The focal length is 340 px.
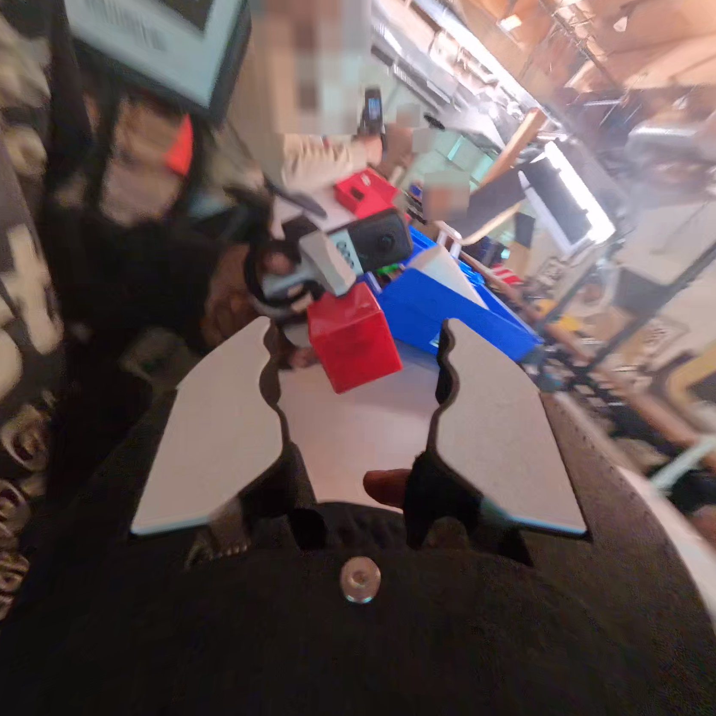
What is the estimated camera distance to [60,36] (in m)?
0.218

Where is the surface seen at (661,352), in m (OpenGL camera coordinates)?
(2.412, 0.050, -2.725)

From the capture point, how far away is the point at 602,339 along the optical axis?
6.766ft

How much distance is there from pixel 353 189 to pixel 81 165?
131.5 centimetres

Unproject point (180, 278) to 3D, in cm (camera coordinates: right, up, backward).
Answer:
(-17.3, 7.8, -33.3)

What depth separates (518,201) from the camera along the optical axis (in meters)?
1.158

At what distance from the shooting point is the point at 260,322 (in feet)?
0.391

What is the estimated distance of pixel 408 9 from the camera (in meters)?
4.508

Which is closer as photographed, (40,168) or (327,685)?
(327,685)

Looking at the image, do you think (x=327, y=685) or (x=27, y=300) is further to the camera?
(x=27, y=300)

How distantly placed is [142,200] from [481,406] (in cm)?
151.1

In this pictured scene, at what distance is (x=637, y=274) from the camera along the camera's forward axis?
1.816 m

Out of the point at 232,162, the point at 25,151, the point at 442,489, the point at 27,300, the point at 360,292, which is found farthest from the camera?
the point at 232,162

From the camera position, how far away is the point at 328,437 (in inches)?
10.50

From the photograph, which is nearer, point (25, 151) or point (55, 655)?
point (55, 655)

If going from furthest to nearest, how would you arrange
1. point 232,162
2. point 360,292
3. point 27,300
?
point 232,162
point 27,300
point 360,292

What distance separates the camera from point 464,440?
3.07 inches

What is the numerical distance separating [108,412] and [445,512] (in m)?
0.267

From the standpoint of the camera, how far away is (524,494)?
0.067 metres

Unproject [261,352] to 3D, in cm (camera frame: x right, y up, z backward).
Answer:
(-2.9, 0.2, -10.5)

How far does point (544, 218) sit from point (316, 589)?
3.463 ft

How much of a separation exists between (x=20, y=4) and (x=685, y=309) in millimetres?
5718

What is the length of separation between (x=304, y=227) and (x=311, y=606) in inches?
7.66
